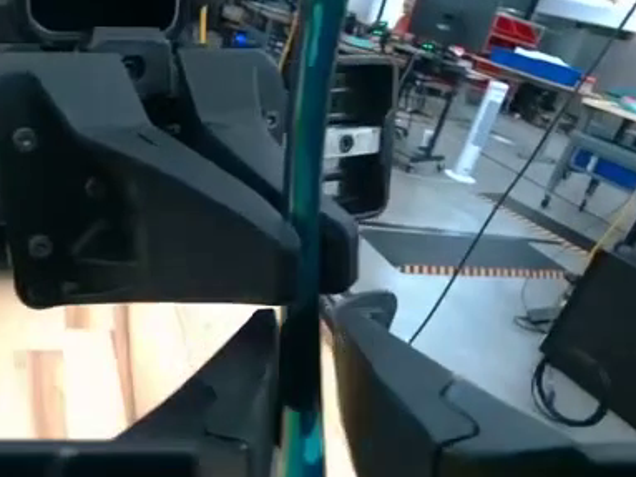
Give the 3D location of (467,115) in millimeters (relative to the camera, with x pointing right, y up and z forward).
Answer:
(1349, 1124, 5075)

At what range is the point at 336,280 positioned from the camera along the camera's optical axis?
0.115 metres

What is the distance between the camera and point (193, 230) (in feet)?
0.341

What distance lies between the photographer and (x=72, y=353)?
1.541ft

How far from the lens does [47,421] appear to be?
397 millimetres

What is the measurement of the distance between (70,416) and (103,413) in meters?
0.026

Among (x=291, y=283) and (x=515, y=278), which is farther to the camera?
(x=515, y=278)

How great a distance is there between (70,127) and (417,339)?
230.5 cm

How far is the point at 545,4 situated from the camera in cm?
494.4

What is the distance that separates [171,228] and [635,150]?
4474 millimetres

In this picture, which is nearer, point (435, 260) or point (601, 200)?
point (435, 260)

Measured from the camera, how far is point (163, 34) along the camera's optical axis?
6.37 inches

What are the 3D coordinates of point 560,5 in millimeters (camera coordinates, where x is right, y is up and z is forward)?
(2100, 2031, 4900)

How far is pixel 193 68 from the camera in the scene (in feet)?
0.473

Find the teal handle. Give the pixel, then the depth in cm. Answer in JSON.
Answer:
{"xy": [299, 369], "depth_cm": 9.9}

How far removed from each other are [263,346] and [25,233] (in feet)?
0.227

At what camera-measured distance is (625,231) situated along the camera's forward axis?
353.8cm

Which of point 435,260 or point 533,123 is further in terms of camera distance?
point 533,123
